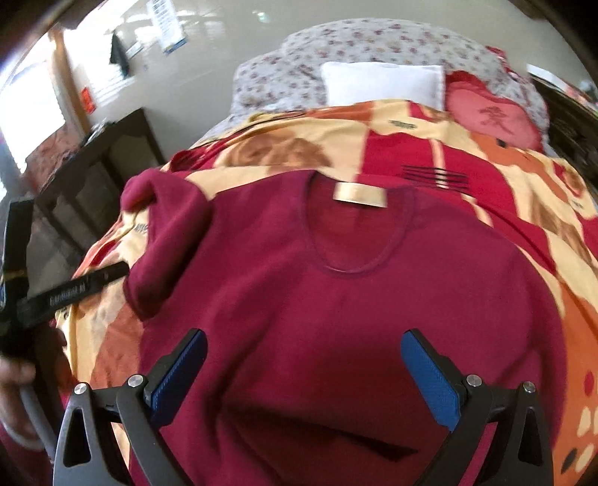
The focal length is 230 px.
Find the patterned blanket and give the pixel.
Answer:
(523, 194)

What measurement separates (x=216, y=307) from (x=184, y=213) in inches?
4.91

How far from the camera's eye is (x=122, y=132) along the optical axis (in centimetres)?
101.8

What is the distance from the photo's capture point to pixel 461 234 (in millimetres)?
166

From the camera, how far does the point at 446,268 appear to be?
165 mm

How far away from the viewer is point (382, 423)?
11.9 cm

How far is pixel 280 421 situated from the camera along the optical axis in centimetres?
13.4

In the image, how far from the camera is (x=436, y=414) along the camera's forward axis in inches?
2.54

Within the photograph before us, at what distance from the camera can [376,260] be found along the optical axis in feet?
0.63

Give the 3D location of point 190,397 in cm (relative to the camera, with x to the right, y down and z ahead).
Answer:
(-9.0, 10.9, 15.1)

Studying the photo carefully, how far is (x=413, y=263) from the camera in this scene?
0.582 feet

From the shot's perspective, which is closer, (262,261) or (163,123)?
(262,261)

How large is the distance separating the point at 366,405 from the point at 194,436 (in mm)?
136

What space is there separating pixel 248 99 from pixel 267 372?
3.143ft

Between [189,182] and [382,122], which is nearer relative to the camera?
[189,182]

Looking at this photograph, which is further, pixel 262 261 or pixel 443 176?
pixel 443 176

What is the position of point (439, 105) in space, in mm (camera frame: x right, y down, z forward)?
(444, -510, 501)

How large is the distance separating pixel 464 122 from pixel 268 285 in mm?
765
